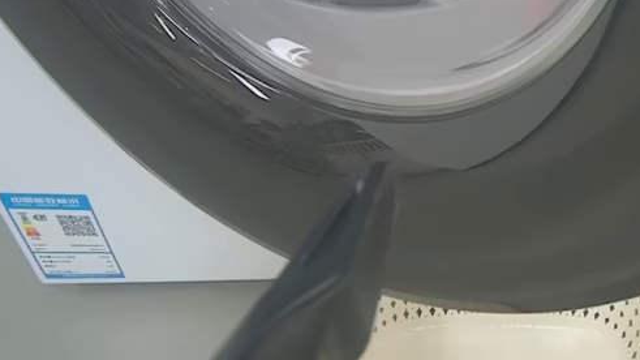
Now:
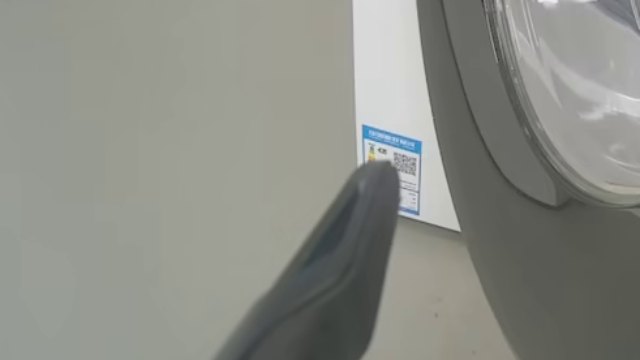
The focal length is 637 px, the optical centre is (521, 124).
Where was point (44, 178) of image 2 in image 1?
out of view
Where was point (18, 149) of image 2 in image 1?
out of view
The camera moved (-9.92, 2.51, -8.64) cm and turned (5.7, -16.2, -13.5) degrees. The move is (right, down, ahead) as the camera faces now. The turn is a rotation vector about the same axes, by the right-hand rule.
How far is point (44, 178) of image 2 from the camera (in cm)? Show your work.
In image 1: out of view, so can't triangulate
Depth ≈ 74.2 cm
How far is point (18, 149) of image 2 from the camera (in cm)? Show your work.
In image 1: out of view, so can't triangulate
Depth ≈ 77.0 cm
